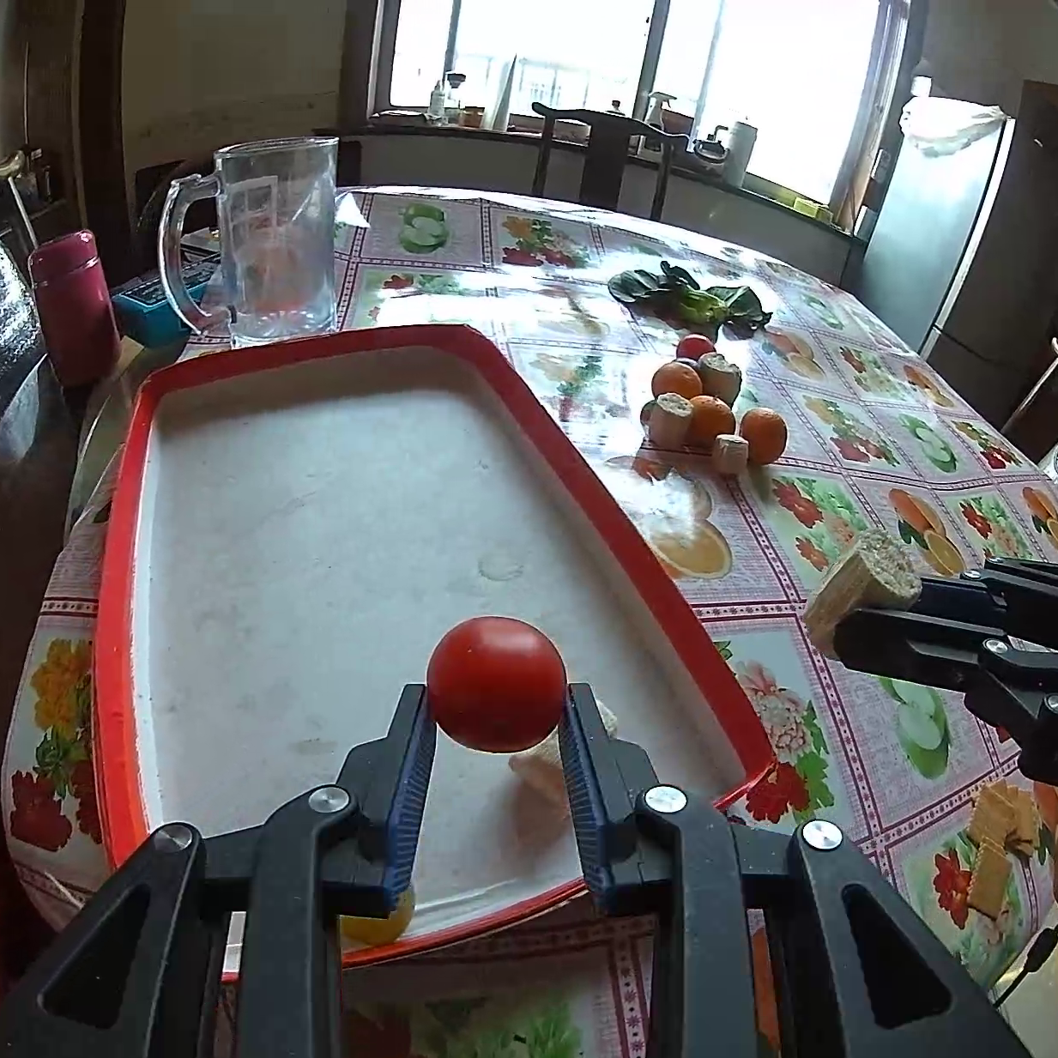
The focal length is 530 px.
> Please compute the straight-line distance between the magenta flask @ (x=75, y=305) and the red tomato @ (x=495, y=683).
~46 cm.
> Which of these is closer to the viewer: the red-rimmed white tray @ (x=126, y=550) or the magenta flask @ (x=75, y=305)?
The red-rimmed white tray.
> Not the length, the width: how wide is the red tomato @ (x=495, y=683)?
~3 cm.
